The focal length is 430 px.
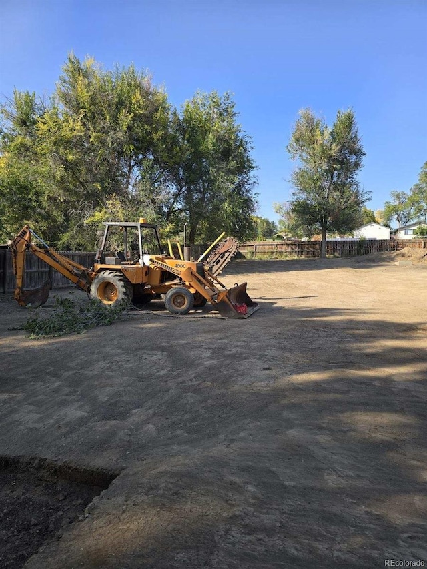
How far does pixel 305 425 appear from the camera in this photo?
403cm

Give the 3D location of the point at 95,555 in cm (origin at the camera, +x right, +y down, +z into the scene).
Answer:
(-62, 141, 222)

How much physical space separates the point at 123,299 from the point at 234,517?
9103 mm

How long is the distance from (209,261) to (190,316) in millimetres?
2075

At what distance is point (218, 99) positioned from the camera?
30.8 meters

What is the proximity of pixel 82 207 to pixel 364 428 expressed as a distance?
2251 cm

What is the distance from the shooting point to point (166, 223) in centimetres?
2367

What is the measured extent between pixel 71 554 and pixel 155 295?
10.8m

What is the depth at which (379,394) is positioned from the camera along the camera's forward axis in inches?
195

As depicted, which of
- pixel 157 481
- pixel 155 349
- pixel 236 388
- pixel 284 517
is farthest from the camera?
pixel 155 349

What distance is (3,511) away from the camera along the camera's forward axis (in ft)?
10.6

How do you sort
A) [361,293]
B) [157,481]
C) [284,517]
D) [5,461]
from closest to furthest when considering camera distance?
[284,517], [157,481], [5,461], [361,293]

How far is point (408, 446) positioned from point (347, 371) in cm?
226

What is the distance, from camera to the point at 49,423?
4.47 m

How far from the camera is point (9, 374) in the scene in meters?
6.12

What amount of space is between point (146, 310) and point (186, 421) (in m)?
7.50

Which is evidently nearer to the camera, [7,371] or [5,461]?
[5,461]

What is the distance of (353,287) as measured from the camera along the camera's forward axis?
18500 millimetres

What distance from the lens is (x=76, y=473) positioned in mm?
3637

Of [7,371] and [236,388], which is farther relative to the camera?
[7,371]

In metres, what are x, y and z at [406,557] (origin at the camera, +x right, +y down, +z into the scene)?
(0.96, 1.36, 2.11)

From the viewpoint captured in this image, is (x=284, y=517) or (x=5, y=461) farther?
(x=5, y=461)

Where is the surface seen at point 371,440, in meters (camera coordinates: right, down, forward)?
(1.38, 1.36, 3.71)
